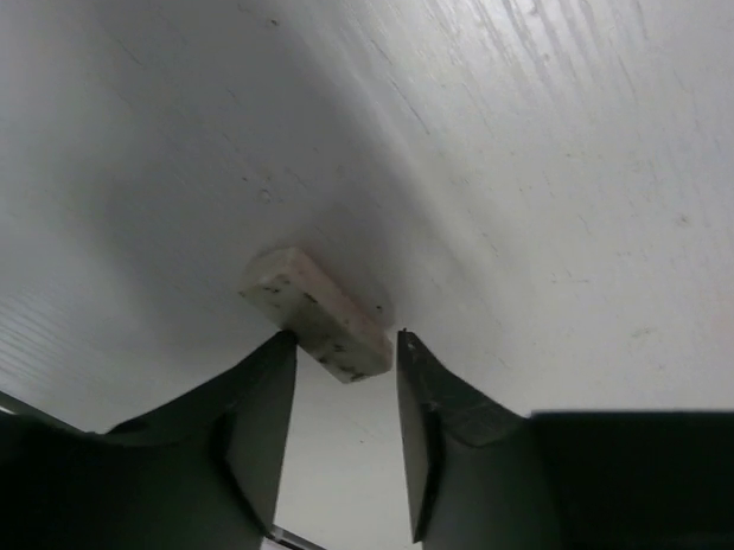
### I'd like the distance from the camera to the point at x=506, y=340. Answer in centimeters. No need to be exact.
It's roughly 17 centimeters from the lens.

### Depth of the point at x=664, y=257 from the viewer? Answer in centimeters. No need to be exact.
About 15 centimeters from the camera.

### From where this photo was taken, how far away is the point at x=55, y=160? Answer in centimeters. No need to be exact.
12 centimeters from the camera.

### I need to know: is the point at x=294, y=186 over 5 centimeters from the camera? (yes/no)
Yes

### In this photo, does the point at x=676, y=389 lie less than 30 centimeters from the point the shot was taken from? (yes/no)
Yes

